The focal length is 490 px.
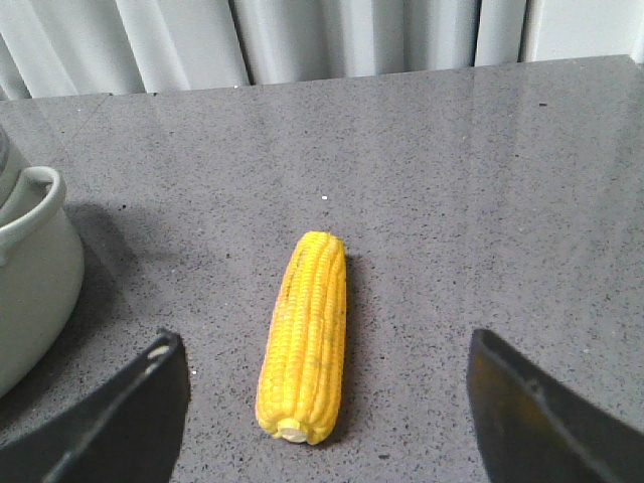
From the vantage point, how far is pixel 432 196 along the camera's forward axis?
457mm

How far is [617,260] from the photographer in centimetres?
37.6

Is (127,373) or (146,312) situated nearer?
(127,373)

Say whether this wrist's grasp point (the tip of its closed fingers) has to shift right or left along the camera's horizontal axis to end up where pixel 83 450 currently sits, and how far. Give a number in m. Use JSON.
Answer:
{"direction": "left", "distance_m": 0.036}

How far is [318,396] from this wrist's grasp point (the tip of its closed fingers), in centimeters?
17.2

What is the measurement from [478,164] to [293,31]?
311 mm

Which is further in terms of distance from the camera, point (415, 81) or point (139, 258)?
point (415, 81)

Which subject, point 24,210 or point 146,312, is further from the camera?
point 146,312

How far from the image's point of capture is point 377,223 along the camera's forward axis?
1.444 feet

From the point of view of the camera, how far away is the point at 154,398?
0.314ft

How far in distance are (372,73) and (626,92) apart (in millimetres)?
296

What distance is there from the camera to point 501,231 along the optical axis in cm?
41.3

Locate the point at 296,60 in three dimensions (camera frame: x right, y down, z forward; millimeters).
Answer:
(-40, -228, 663)

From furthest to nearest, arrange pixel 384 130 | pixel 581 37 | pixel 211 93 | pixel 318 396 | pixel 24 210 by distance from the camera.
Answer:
1. pixel 211 93
2. pixel 581 37
3. pixel 384 130
4. pixel 24 210
5. pixel 318 396

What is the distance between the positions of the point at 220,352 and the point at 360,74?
0.449 m

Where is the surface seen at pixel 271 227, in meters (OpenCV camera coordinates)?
(-0.051, -0.003, 0.454)

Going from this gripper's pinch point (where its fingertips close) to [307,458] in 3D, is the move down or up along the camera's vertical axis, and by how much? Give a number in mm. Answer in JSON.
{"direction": "down", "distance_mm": 104}

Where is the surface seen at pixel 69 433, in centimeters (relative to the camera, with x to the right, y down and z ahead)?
(-3.9, 3.1, 7.6)

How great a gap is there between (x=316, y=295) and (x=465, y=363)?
109mm

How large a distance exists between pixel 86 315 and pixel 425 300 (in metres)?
0.272

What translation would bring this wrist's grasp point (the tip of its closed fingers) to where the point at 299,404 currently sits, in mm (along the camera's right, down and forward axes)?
(-15, 64, 156)

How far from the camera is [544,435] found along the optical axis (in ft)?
0.257

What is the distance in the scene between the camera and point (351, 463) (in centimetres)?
29.0

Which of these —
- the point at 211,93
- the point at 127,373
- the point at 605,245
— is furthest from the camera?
the point at 211,93

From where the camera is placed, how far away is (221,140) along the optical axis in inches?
22.84

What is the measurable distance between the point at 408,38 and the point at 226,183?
0.324 m

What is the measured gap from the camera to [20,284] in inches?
12.87
